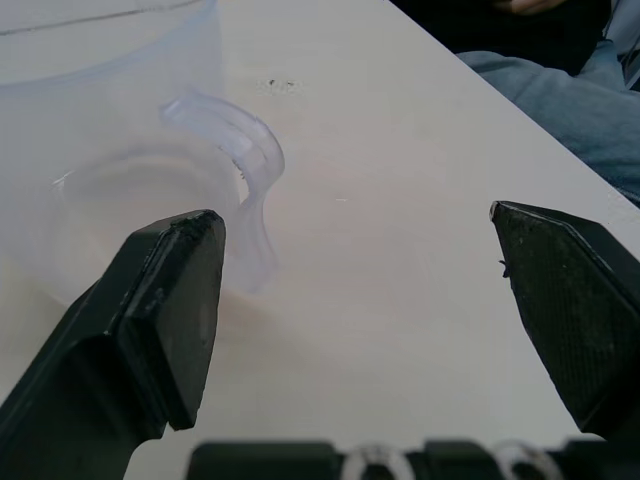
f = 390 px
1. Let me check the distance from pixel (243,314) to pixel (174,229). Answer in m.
roughly 0.07 meters
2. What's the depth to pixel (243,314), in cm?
Its depth is about 14 centimeters.
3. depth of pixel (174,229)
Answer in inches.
Roughly 3 inches from the viewpoint.
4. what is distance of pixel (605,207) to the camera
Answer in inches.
Around 8 inches.
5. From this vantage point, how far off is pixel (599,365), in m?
Around 0.06 meters.
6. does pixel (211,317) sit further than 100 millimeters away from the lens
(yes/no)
no
